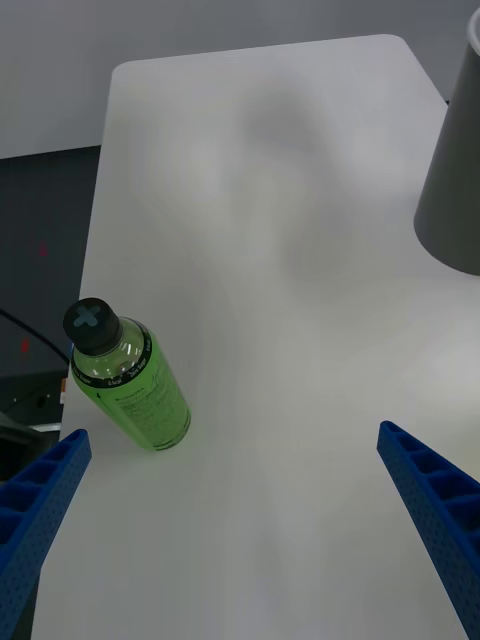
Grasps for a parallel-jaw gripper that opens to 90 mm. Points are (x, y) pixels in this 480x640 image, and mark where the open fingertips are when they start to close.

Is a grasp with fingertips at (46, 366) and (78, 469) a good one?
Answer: No

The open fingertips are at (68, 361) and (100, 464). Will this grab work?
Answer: No

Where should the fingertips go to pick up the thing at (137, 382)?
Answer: [[62, 381], [139, 306]]

